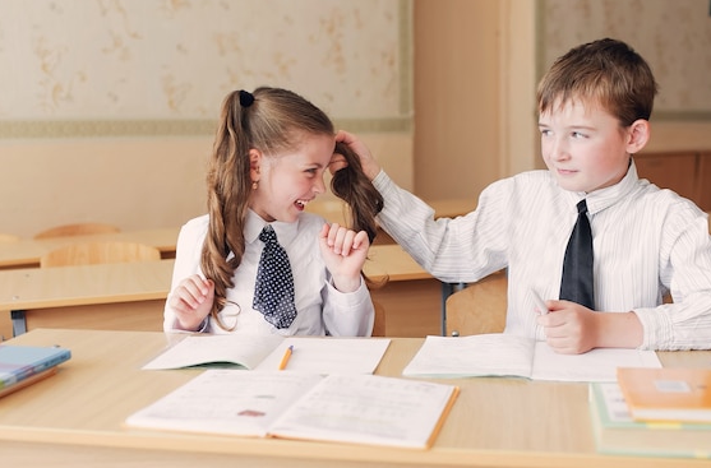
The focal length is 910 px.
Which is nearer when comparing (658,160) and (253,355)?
(253,355)

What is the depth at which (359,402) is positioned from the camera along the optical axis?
1.27 metres

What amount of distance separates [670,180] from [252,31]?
11.0 ft

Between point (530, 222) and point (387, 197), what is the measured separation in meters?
0.33

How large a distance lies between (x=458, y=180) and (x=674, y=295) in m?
4.61

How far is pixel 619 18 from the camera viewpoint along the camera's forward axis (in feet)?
21.3

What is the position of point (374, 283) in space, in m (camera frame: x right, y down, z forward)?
(0.05, 0.14, 2.54)

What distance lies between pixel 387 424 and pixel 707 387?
17.2 inches

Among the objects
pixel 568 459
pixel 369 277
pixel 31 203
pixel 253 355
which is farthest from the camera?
pixel 31 203

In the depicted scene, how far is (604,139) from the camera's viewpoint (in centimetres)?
180

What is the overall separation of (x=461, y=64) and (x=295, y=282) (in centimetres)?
443

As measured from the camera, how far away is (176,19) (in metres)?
5.09

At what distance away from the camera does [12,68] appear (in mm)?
4740

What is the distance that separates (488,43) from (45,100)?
3.02m

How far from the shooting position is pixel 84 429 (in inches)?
49.1

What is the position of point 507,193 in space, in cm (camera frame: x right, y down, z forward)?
(34, -9, 205)

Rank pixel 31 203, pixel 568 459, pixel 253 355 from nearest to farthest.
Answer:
pixel 568 459 → pixel 253 355 → pixel 31 203

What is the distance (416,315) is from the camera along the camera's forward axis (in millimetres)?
2949

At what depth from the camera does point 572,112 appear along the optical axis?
71.1 inches

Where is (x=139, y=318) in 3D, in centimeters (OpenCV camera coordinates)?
(-63, 25, 266)

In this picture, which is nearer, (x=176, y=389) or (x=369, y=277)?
(x=176, y=389)

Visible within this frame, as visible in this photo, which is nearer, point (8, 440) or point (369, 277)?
point (8, 440)

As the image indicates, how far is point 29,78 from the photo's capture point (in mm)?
4786
